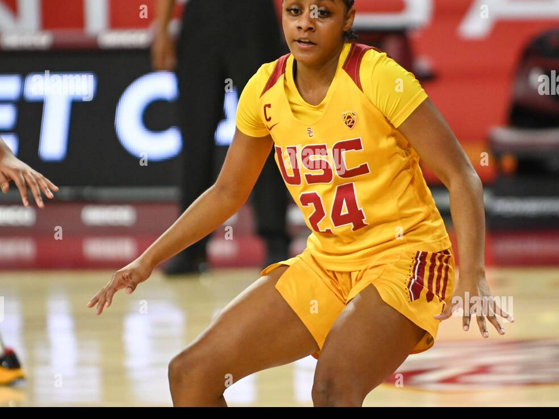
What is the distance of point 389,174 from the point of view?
21.9ft

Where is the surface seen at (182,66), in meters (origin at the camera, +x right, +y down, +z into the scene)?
(-0.56, -0.82, 13.60)

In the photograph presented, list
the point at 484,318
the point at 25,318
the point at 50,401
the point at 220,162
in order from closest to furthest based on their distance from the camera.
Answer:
the point at 484,318 → the point at 50,401 → the point at 25,318 → the point at 220,162

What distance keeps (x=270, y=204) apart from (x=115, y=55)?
4213mm

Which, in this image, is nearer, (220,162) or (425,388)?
(425,388)

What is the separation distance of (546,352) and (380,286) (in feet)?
11.4

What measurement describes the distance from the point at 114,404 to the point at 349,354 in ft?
7.52

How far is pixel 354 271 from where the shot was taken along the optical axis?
6.73 m

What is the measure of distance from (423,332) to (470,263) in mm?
454

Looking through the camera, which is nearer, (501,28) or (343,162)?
(343,162)

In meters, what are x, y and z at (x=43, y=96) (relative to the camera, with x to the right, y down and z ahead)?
(-1.69, -0.81, 16.97)

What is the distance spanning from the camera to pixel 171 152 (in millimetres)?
16791

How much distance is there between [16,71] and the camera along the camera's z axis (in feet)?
56.5

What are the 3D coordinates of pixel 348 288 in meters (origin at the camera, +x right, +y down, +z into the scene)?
(0.20, 0.23, 6.74)

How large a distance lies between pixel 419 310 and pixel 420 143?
0.46 m

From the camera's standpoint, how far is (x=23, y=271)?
570 inches

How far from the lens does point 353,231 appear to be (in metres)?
6.73

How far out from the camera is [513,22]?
60.5 ft

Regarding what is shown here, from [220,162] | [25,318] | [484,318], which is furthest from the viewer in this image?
[220,162]

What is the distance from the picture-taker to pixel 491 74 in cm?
1845

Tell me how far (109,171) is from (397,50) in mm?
2269

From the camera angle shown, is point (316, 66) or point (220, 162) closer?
point (316, 66)

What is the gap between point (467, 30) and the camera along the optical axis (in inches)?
731
